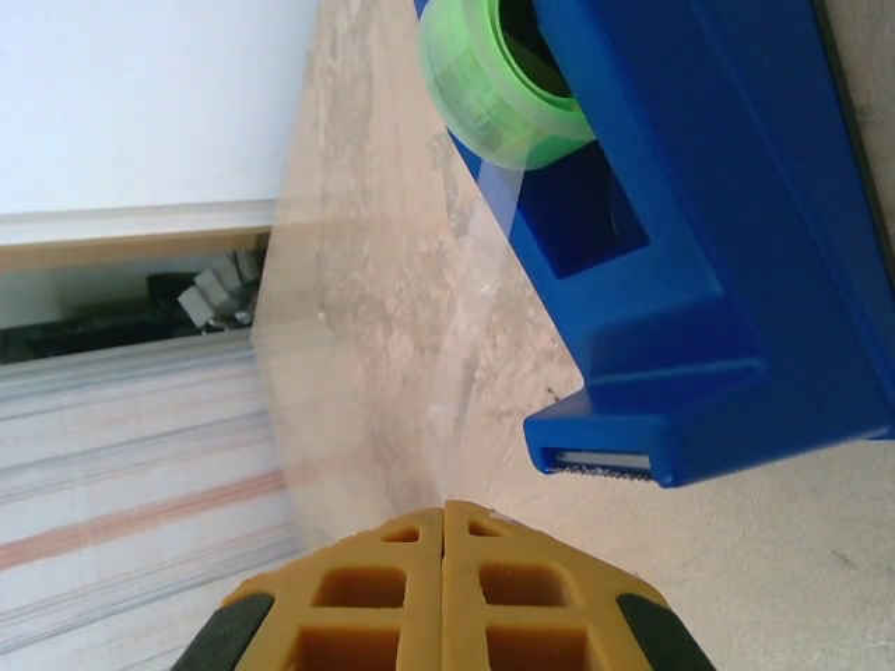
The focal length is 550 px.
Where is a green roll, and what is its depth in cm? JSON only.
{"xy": [498, 90], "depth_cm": 10.1}
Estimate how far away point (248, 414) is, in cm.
93.4
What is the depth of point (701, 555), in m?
0.173
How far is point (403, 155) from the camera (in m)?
0.313
